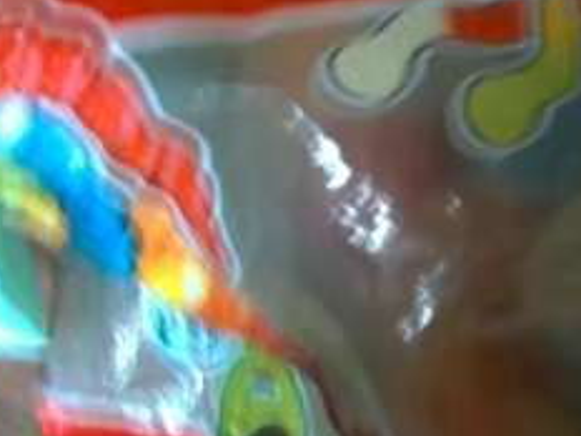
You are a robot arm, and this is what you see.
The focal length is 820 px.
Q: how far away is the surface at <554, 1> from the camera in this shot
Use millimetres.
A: 82 mm
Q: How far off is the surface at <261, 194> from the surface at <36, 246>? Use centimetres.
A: 3.5 cm
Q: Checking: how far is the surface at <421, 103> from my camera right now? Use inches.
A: 3.4 in
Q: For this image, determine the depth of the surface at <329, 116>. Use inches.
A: 3.5 in
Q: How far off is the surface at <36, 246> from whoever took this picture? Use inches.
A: 4.4 in
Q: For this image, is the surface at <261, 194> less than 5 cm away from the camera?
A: No
